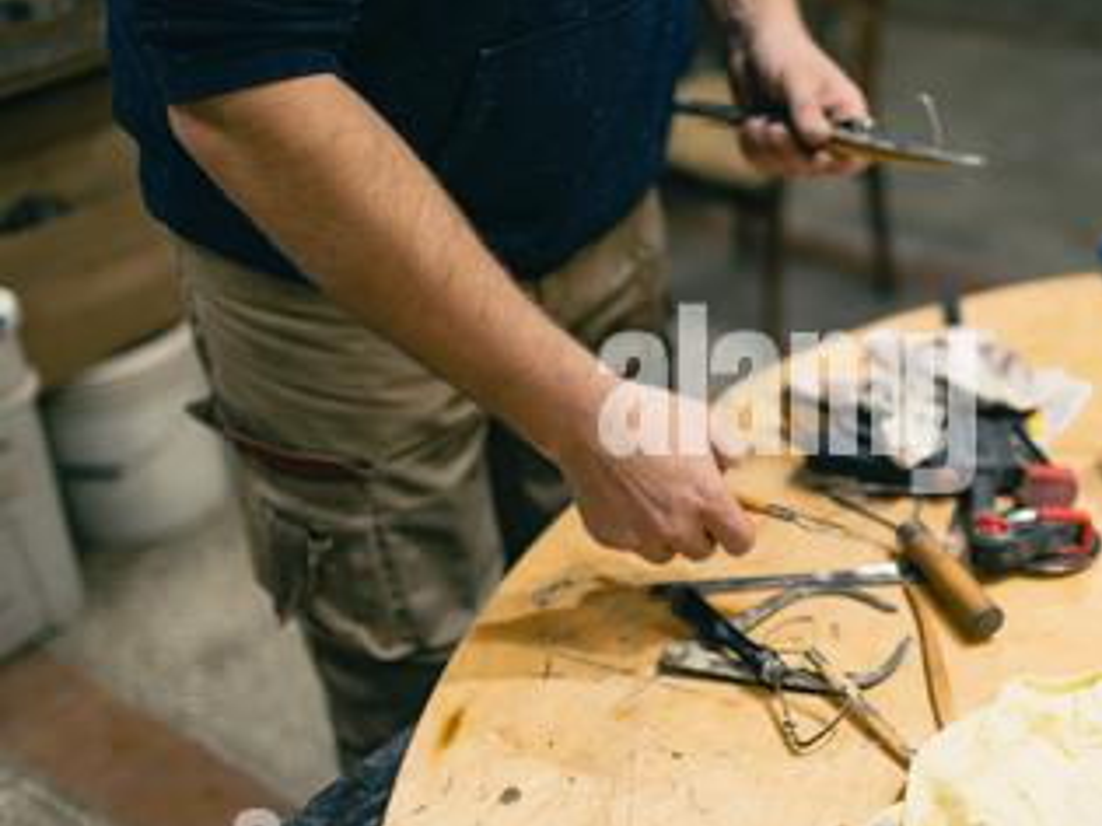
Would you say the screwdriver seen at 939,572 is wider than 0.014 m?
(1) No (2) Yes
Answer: (2)
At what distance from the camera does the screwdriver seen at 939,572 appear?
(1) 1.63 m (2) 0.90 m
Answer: (1)
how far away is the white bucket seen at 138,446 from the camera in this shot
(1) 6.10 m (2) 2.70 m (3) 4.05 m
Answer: (2)
